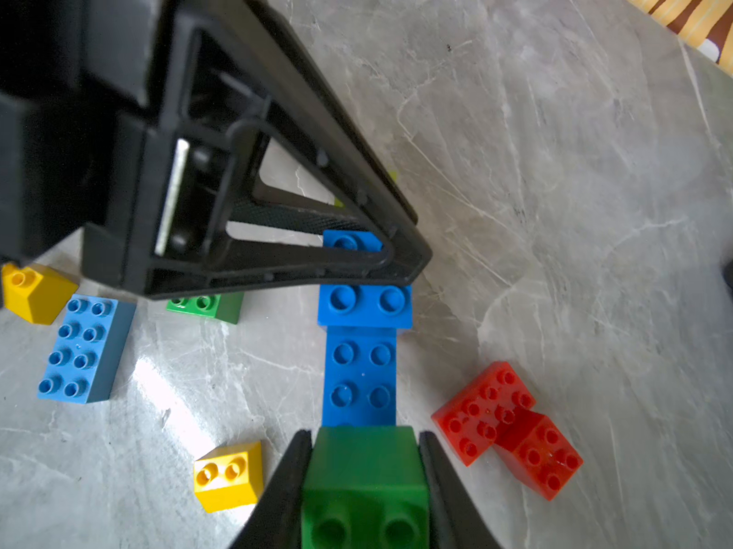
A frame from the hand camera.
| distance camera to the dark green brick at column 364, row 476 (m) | 0.079 |
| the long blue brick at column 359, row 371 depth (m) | 0.114 |
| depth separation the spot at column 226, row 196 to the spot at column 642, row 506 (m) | 0.142 |
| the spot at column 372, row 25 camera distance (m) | 0.306 |
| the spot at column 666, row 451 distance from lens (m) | 0.227 |
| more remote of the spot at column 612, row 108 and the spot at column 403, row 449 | spot at column 612, row 108 |
